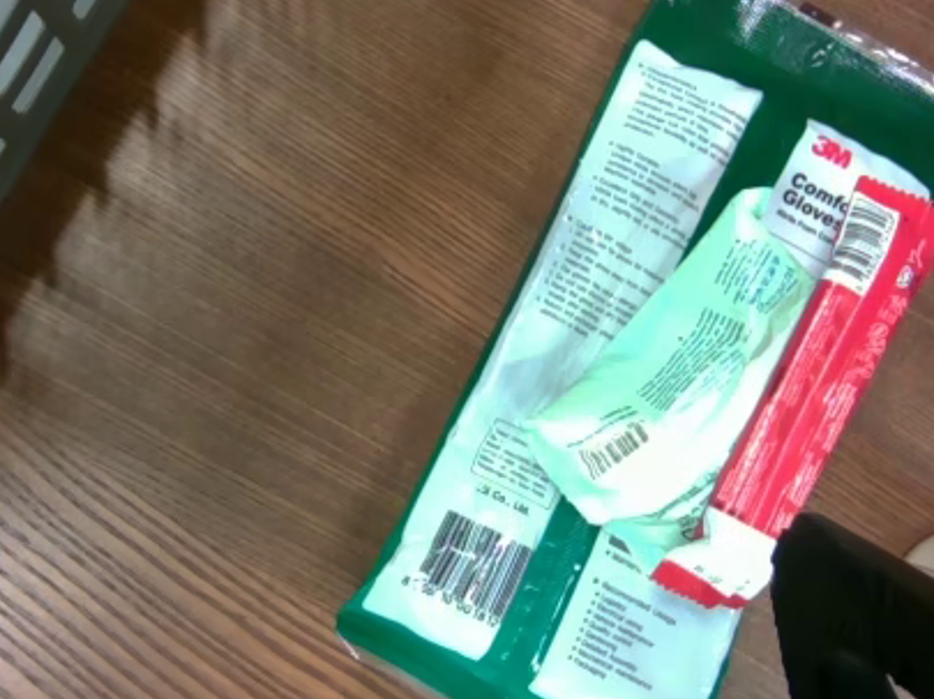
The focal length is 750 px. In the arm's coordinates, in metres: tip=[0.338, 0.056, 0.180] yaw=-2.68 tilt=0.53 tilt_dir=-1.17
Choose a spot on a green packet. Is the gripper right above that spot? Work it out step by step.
Green packet: at (683, 411)
Going straight down, the gripper lands at: (363, 423)
Offset right in the picture ≈ 0.104 m
Offset up in the picture ≈ 0.007 m
Picture right, in the arm's axes = (cos(yaw), sin(yaw)) = (cos(-2.68), sin(-2.68)) = (-0.895, -0.445)
Picture up, in the arm's axes = (-sin(yaw), cos(yaw)) = (0.445, -0.895)
Move = offset right * picture right + offset up * picture up = 0.104 * (-0.895, -0.445) + 0.007 * (0.445, -0.895) = (-0.090, -0.053) m
New position = tip + move = (0.338, 0.056) + (-0.090, -0.053) = (0.248, 0.003) m
Distance to move = sqrt((-0.090)^2 + (-0.053)^2) = 0.104 m
Lined up (within 0.02 m)? 0.104 >= 0.02, so no
